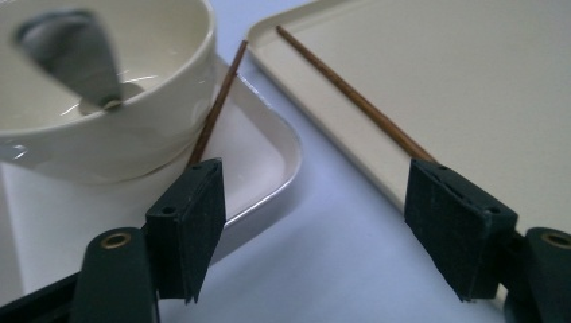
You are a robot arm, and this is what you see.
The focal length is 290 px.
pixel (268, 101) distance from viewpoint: 0.199 metres.
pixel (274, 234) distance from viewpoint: 0.144 metres.
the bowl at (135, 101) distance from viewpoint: 0.101 metres.
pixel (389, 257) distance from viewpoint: 0.137 metres.
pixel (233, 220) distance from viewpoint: 0.145 metres.
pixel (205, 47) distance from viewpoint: 0.120 metres.
